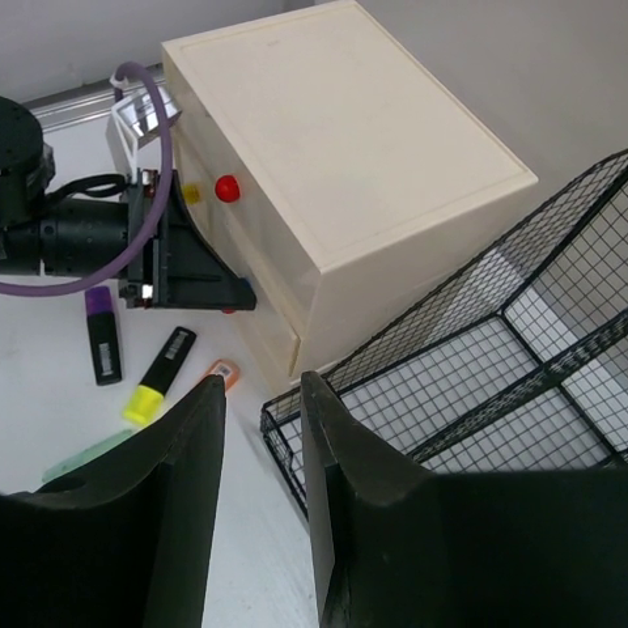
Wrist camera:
The red knob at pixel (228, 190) and the purple cap at pixel (97, 301) differ in distance from the gripper's fingertips, and the closer object is the red knob.
The answer for where the red knob is vertically in the image relative to the yellow cap at pixel (140, 411) is up.
Side of the yellow cap at pixel (140, 411) the gripper is on (as seen in the image): right
